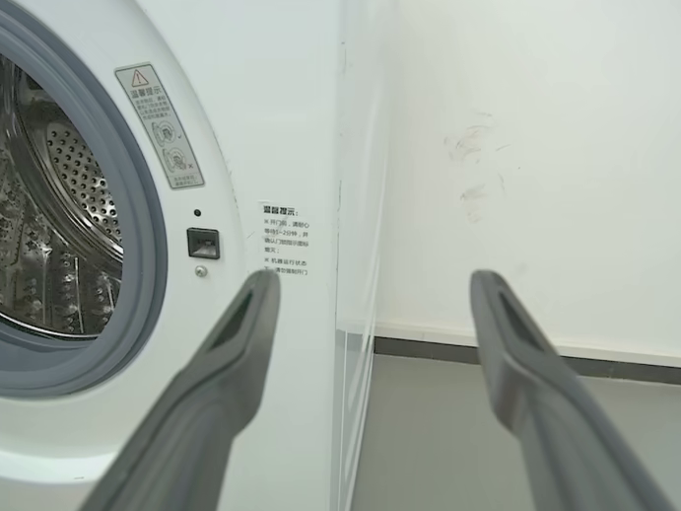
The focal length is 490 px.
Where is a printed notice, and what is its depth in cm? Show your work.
Position in the image: (136, 78)
Edges: (132, 66), (191, 187)
Span in the image = sqrt((191 - 132)^2 + (187 - 66)^2) = 135 px
Real span: about 8.4 cm
Distance from the camera = focal length * real span / span in the image = 490 * 8.4 / 135 = 30.5 cm
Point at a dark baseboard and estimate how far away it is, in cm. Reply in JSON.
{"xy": [394, 347], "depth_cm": 107.4}
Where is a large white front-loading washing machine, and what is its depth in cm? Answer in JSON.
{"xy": [66, 98], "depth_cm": 31.5}
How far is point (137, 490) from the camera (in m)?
0.063
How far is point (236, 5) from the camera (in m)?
0.267
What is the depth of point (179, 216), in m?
0.344
